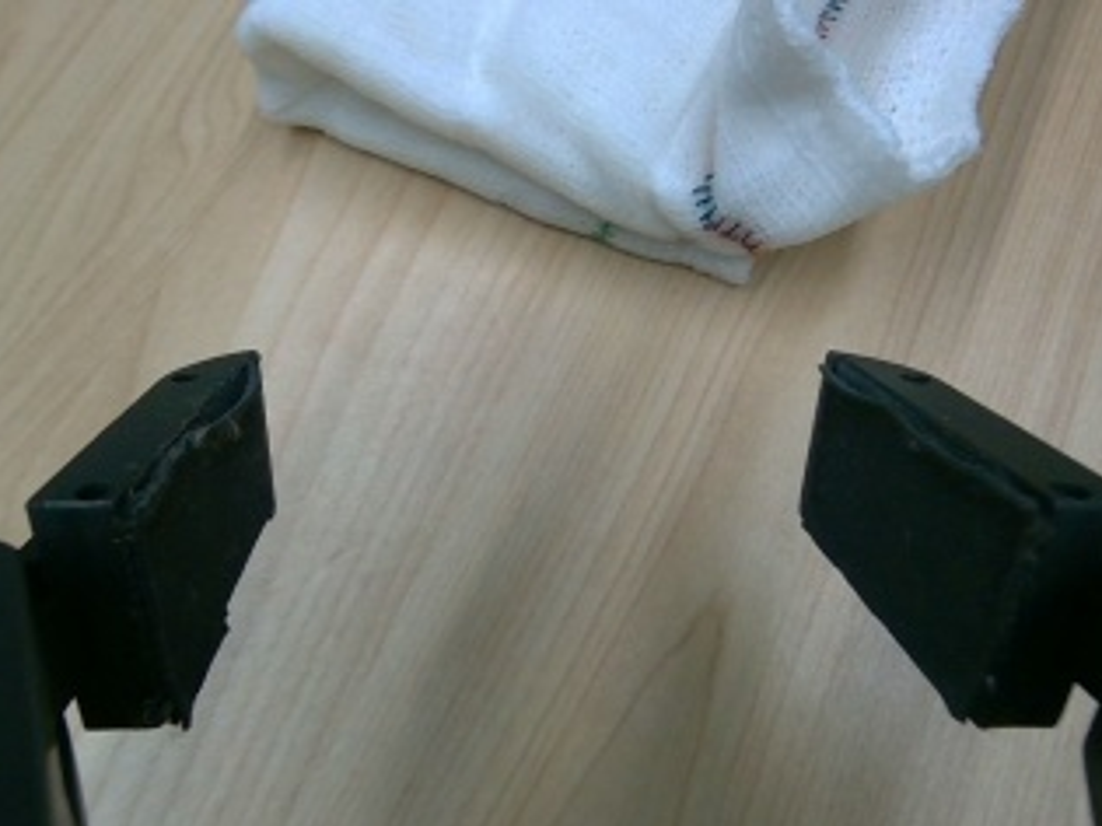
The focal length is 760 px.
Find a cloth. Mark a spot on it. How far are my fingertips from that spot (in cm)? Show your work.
Where the fingertips would meet: pixel (520, 387), depth ≈ 10.8 cm
Cloth: pixel (620, 106), depth ≈ 14.0 cm
Forward = object depth - fingertip depth = 14.0 - 10.8 = 3.2 cm
Right of the fingertips ≈ 2.0 cm
Down from the fingertips ≈ -5.3 cm
Total distance = sqrt(forward^2 + right^2 + down^2) = sqrt(3.2^2 + 2.0^2 + (-5.3)^2) = 6.5 cm
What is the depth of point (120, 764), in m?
0.132
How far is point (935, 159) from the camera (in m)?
0.121
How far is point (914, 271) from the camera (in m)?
0.146
